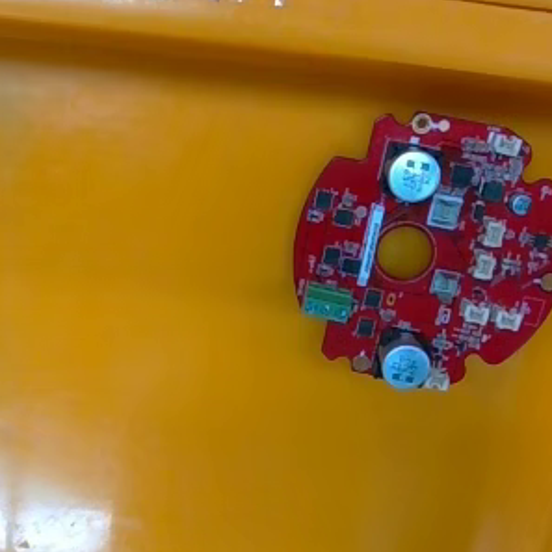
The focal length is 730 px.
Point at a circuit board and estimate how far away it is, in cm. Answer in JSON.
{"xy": [499, 259], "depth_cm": 24.3}
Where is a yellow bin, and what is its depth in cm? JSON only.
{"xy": [58, 158], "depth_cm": 23.6}
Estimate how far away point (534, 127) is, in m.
0.24
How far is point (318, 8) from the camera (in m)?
0.17
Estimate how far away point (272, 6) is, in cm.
16.5
